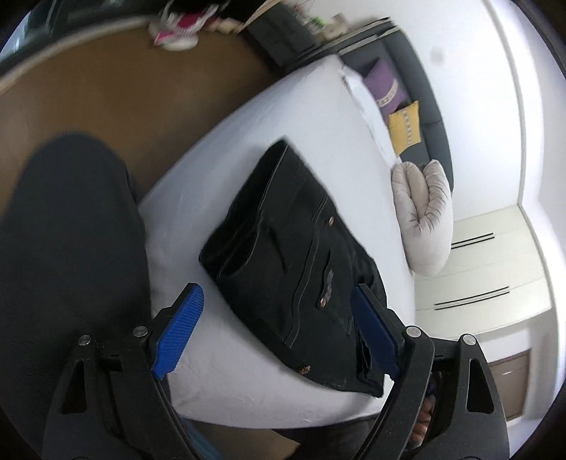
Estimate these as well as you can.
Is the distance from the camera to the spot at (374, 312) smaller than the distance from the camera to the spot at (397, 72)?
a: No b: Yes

b

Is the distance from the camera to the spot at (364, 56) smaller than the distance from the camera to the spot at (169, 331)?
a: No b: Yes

a

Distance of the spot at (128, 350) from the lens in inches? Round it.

2 inches

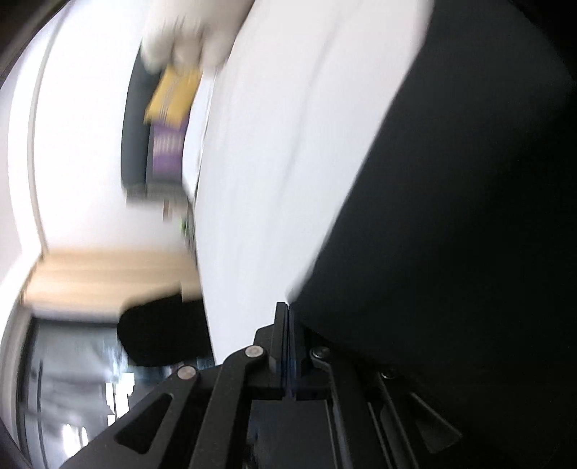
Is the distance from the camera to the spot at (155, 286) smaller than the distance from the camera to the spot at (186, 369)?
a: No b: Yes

a

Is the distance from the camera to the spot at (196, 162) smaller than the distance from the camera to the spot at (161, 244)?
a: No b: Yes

b

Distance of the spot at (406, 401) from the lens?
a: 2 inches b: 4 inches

a

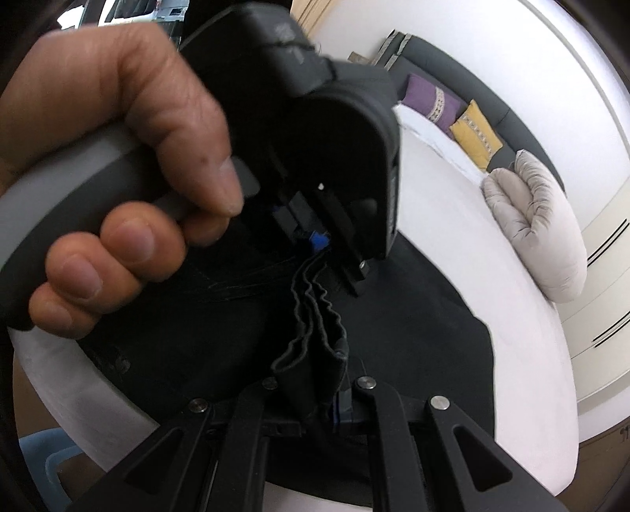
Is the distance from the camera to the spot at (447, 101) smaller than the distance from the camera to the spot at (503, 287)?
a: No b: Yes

a

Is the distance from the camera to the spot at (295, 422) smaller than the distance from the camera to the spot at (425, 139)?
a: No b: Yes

b

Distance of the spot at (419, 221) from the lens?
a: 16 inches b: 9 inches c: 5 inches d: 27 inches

a

